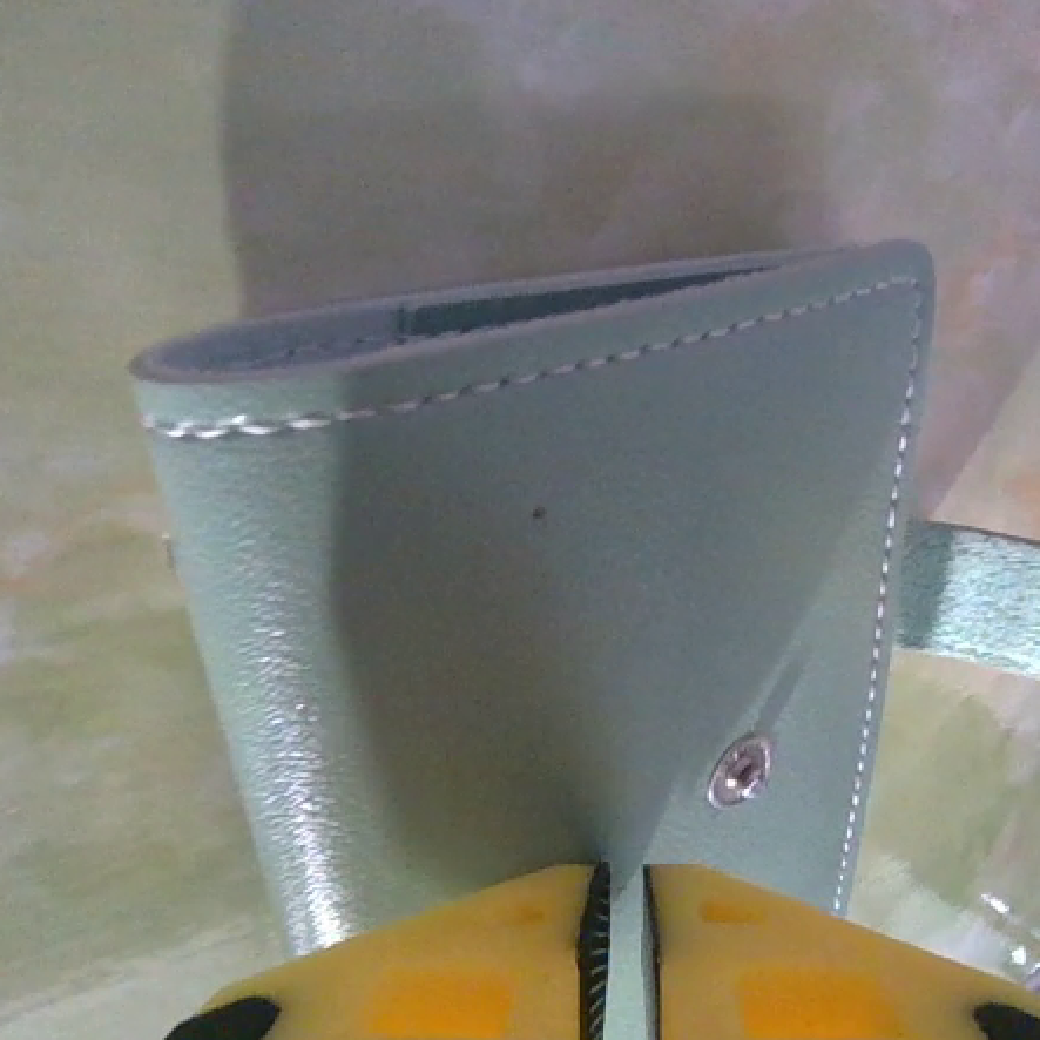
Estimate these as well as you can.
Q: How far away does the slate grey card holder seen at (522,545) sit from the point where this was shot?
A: ~7.2 centimetres.
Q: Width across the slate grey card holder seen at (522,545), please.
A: ~5.4 centimetres.
